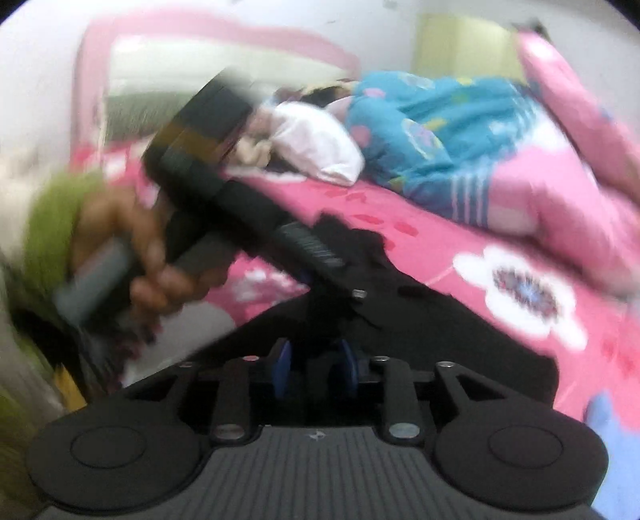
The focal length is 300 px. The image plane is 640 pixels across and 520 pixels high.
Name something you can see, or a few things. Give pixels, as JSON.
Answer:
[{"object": "green sleeve", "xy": [56, 224]}]

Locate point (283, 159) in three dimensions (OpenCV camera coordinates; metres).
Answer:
(-0.080, -0.270, 0.658)

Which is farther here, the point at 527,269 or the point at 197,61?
the point at 197,61

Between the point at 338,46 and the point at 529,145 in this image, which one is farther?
the point at 338,46

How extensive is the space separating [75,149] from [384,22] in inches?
77.57

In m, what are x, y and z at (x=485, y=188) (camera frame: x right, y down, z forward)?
(0.307, -0.157, 0.465)

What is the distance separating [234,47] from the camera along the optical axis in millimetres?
962

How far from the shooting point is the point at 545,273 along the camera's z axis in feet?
1.368

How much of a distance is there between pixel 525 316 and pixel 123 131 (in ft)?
3.303

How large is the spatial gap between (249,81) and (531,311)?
1.314m

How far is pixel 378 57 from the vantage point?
1.586 meters

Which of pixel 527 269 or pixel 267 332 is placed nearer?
pixel 267 332

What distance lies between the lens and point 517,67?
1315mm

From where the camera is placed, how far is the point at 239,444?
5.2 centimetres

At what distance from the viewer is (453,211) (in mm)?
530

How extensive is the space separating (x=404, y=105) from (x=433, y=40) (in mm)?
1719

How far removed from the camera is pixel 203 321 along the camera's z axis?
0.219 metres

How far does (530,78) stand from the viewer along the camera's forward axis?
525 millimetres
